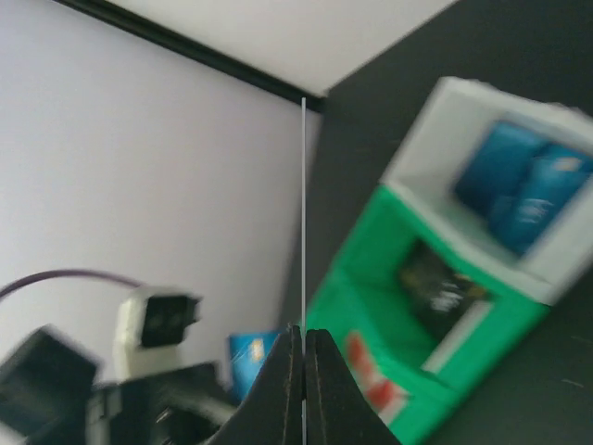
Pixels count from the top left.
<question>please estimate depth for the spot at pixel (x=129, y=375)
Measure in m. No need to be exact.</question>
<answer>0.25 metres</answer>
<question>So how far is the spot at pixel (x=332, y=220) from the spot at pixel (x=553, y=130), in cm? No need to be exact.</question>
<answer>39 centimetres</answer>
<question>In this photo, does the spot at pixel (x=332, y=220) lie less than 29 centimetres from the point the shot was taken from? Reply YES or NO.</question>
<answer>NO</answer>
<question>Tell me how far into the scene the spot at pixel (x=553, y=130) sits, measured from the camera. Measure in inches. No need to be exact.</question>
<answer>11 inches</answer>
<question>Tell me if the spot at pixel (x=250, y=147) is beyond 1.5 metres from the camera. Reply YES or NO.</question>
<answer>NO</answer>
